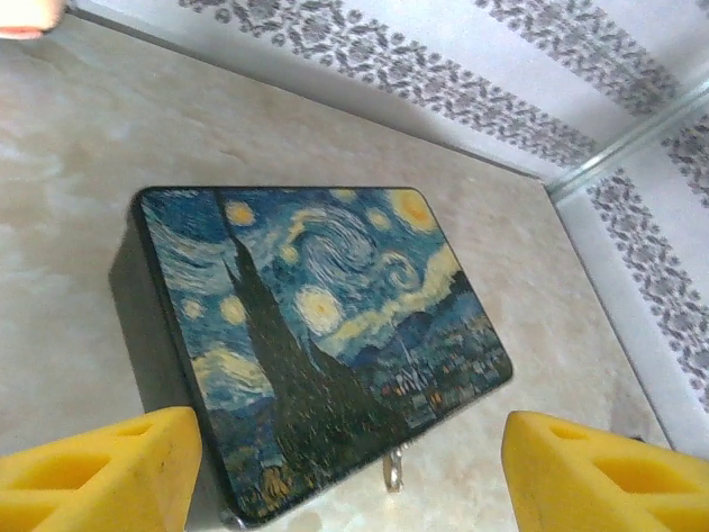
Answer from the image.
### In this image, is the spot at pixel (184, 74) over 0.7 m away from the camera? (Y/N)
N.

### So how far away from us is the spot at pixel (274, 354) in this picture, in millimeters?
231

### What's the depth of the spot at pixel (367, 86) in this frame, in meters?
0.539

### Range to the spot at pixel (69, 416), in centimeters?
23.7

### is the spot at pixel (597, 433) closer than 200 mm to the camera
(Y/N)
Y.

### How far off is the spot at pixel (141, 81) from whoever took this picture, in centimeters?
37.8

